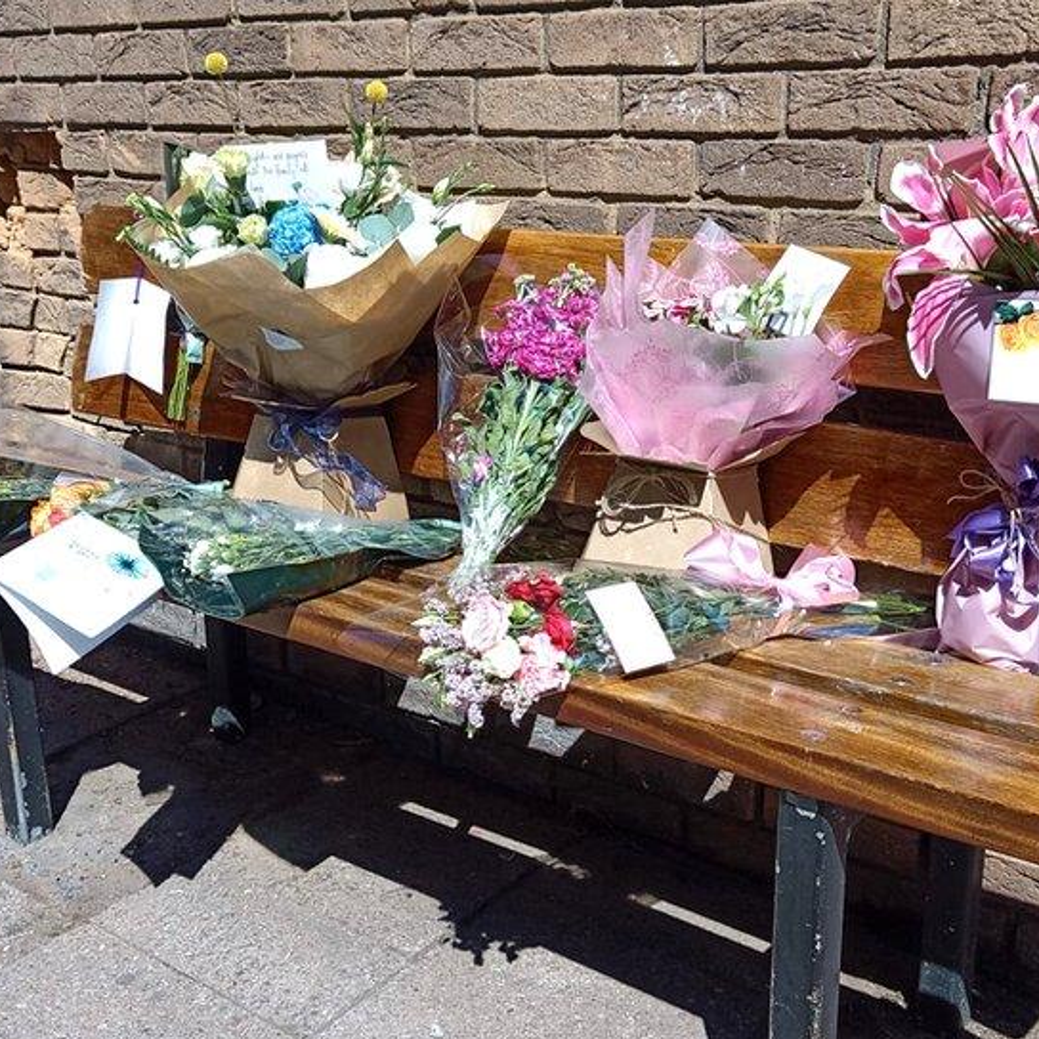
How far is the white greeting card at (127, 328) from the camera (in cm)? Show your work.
Edge pixels: (142, 278), (142, 385)
Physical size ≈ 24.7 cm
Size in the image = 385 − 278 = 107 px
Focal length ≈ 1320 px
Distance = focal length × physical size / size in the image = 1320 × 24.7 / 107 = 304.7 cm
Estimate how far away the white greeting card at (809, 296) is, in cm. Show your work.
Edge pixels: (826, 256), (780, 334)
Physical size ≈ 15.1 cm
Size in the image = √((826 − 780)² + (334 − 256)²) = 91 px
Distance = focal length × physical size / size in the image = 1320 × 15.1 / 91 = 219.0 cm
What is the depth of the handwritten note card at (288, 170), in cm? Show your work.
Edge pixels: (237, 149), (327, 149)
Physical size ≈ 17.3 cm
Size in the image = 327 − 237 = 90 px
Distance = focal length × physical size / size in the image = 1320 × 17.3 / 90 = 253.7 cm
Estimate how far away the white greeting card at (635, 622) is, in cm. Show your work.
Edge pixels: (609, 584), (651, 669)
Physical size ≈ 14.4 cm
Size in the image = √((651 − 609)² + (669 − 584)²) = 95 px
Distance = focal length × physical size / size in the image = 1320 × 14.4 / 95 = 200.1 cm
